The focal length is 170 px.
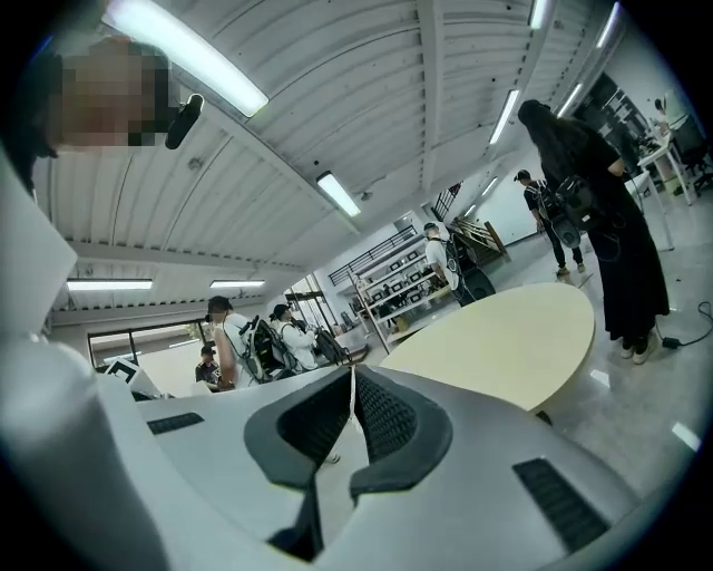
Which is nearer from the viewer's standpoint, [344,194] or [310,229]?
[344,194]

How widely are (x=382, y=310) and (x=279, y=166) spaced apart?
337.5cm

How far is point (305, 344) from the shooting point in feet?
6.39

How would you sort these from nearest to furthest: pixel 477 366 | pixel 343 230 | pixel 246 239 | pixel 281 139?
pixel 477 366, pixel 281 139, pixel 246 239, pixel 343 230

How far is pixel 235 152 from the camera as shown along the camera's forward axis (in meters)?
1.21

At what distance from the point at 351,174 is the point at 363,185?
428 mm

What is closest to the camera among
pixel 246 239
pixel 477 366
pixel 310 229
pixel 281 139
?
pixel 477 366

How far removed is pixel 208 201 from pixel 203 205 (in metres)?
0.10

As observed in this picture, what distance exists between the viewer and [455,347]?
65.9 cm

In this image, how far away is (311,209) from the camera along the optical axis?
2.70m

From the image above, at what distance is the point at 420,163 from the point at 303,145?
237.2 cm

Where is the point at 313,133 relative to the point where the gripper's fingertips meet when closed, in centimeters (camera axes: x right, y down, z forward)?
(-42.7, -166.3, 136.1)

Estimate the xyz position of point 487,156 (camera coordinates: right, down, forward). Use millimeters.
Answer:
(3426, -3172, 3030)

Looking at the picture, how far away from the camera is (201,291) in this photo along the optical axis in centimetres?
299.6

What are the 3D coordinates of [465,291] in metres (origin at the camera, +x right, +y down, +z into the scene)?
(1.286, 0.126, 1.731)

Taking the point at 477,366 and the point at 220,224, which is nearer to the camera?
the point at 477,366

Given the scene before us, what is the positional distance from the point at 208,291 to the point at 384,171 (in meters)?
4.49

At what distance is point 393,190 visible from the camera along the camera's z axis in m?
3.35

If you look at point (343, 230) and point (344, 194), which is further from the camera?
point (343, 230)

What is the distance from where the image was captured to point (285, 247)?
134.12 inches

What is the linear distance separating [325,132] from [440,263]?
2095 millimetres

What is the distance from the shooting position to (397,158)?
2447 mm

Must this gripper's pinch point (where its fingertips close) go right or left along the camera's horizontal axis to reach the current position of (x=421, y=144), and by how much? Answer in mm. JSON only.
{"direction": "right", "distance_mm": 1169}

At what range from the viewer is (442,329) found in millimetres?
945

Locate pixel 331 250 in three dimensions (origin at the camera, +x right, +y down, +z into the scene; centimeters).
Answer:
(-59.8, -82.7, 452.0)

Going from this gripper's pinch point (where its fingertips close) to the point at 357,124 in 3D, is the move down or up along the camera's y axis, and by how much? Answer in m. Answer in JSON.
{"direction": "up", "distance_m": 1.915}

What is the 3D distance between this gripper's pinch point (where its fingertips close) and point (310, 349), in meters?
2.15
